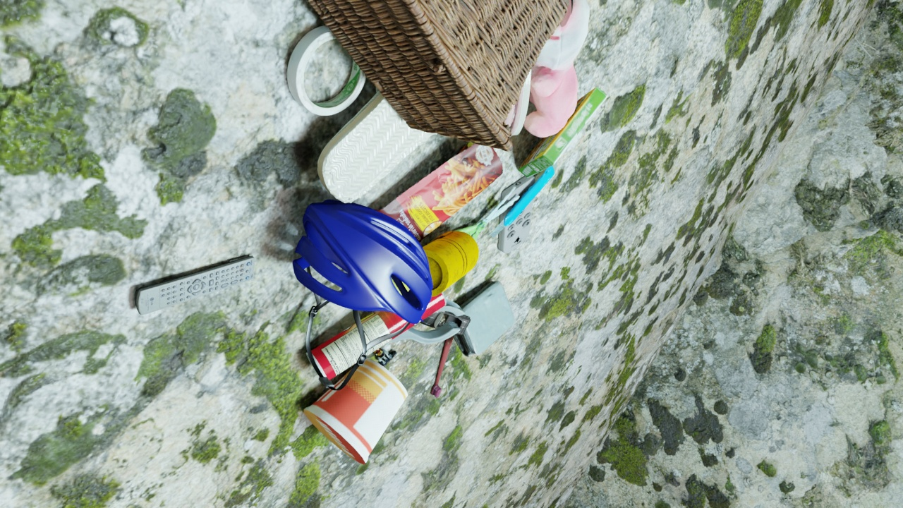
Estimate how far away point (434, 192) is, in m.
0.902
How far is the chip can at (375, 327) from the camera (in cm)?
95.6
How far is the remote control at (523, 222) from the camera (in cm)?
115.9
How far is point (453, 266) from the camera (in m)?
0.938
